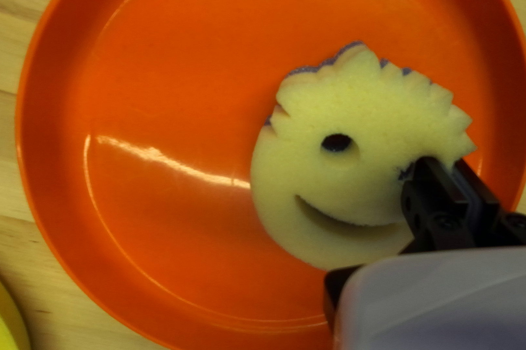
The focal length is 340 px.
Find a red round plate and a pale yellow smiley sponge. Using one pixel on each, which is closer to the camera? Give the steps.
Red round plate: at (153, 74), depth ≈ 16.9 cm
Pale yellow smiley sponge: at (363, 118), depth ≈ 14.0 cm
Depths: 14.0 < 16.9
Closer: pale yellow smiley sponge
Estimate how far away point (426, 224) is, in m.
0.112
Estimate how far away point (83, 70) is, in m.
0.164
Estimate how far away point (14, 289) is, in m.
0.209
